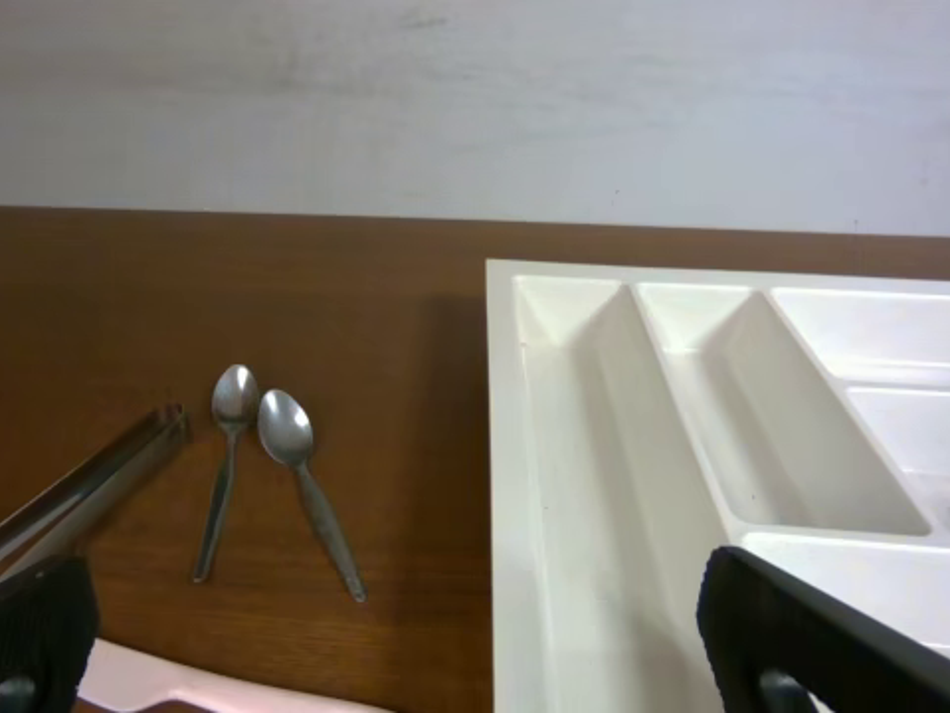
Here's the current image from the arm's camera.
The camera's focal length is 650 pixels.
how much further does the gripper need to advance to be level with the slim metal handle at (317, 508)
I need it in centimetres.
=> 18.5 centimeters
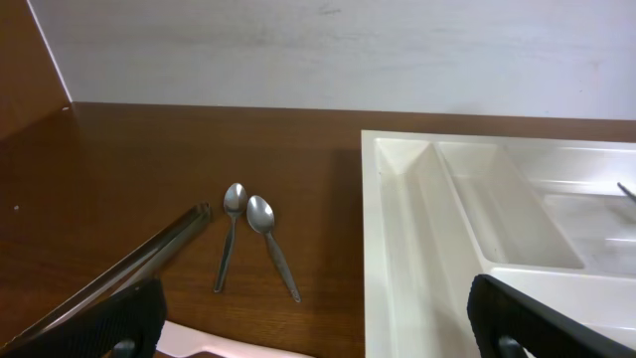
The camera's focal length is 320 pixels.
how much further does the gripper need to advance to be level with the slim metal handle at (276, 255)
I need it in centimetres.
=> 18.5 centimeters
